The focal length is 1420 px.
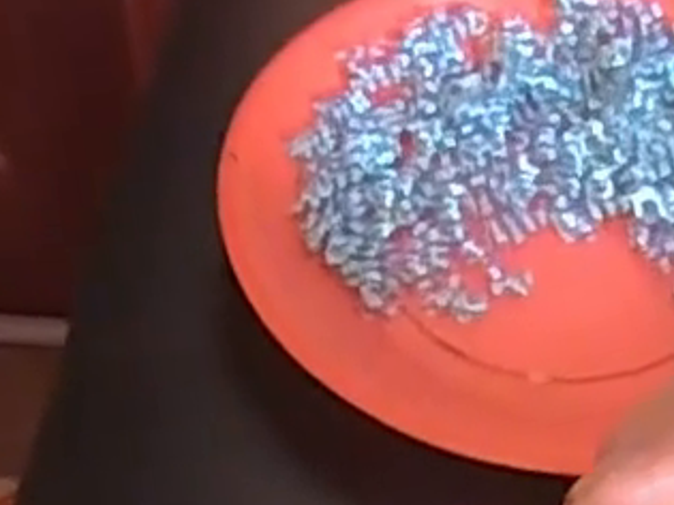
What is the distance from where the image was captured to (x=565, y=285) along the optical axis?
0.418 m

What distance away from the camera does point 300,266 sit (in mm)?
408

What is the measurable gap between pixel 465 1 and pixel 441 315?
0.118 m

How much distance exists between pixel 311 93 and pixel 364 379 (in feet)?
0.361

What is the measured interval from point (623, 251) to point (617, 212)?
0.014m

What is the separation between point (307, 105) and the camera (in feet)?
1.455

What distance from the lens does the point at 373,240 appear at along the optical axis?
42.3cm

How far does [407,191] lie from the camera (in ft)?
1.428

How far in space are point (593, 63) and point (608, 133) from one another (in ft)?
0.097

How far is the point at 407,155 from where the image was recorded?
44.4 centimetres

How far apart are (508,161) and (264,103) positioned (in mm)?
77

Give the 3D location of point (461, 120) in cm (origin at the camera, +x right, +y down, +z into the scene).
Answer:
(3.9, -4.2, 45.4)

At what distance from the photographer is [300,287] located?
400 mm

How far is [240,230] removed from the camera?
1.325 feet

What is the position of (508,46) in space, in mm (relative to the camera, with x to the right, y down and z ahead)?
(56, -67, 469)

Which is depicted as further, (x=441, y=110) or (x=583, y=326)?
(x=441, y=110)

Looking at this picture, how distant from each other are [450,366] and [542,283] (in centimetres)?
4.2

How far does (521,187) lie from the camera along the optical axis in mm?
438

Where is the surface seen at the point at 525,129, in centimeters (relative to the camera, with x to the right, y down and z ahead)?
(5.9, -3.9, 45.1)
